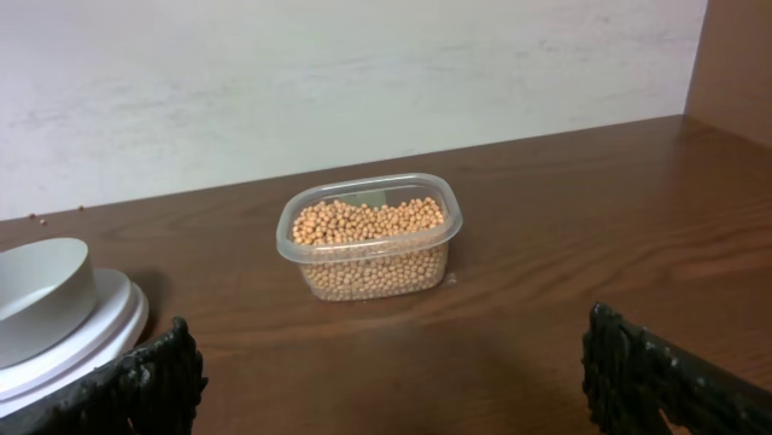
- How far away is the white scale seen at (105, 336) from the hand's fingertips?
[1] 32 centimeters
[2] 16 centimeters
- 1
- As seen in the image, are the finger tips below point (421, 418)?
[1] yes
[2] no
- 2
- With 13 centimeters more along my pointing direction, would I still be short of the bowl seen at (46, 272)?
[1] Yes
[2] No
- 1
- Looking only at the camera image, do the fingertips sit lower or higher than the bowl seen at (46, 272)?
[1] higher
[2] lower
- 2
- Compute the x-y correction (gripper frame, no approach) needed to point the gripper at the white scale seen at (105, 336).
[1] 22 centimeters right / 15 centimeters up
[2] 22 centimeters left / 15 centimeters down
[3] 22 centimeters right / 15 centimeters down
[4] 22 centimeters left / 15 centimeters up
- 2
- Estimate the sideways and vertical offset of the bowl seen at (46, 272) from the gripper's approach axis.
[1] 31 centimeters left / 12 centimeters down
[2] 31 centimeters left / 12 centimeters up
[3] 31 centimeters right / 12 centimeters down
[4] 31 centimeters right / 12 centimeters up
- 1
